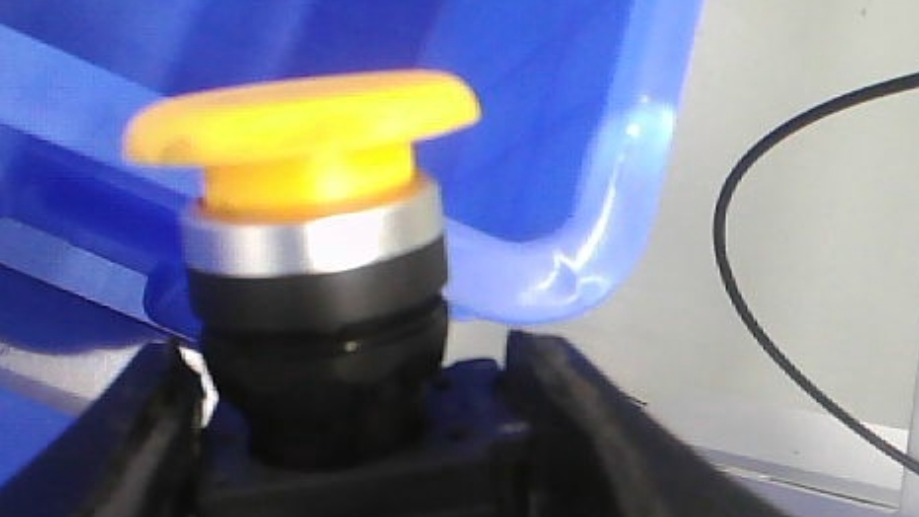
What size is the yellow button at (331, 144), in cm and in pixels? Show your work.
Actual size ≈ 3.0 cm
Opposite edges: (168, 165), (456, 129)
Size in the image = √((456 - 168)² + (165 - 129)²) = 290 px
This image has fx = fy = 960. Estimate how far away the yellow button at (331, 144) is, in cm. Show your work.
Depth = focal length · actual size / size in the image = 960 · 3.0 / 290 = 9.9 cm
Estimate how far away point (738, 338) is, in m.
1.260
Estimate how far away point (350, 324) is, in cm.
9.9
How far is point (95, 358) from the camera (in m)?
0.292
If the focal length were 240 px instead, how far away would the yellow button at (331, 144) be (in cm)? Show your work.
Depth = focal length · actual size / size in the image = 240 · 3.0 / 290 = 2.5 cm
